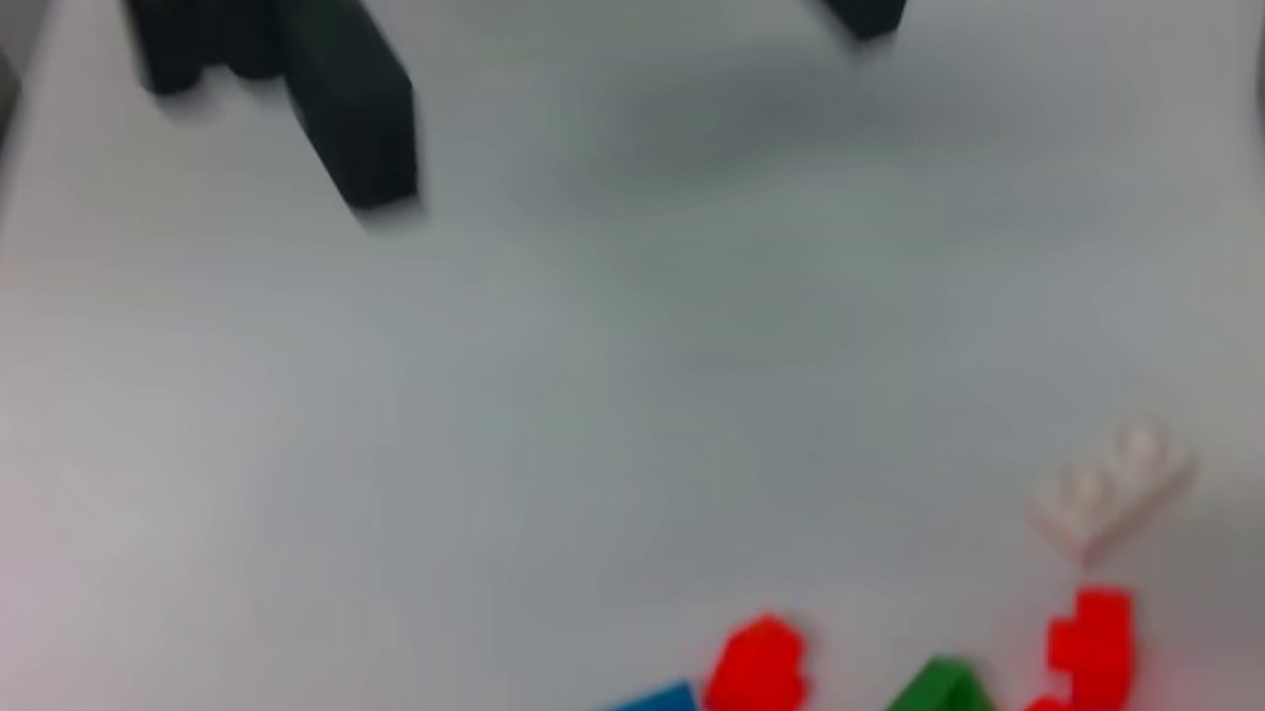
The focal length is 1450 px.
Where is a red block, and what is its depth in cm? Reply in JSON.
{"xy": [760, 683], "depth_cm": 27.0}
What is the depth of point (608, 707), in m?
0.284
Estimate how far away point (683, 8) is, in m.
0.430
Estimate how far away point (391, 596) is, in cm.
30.7
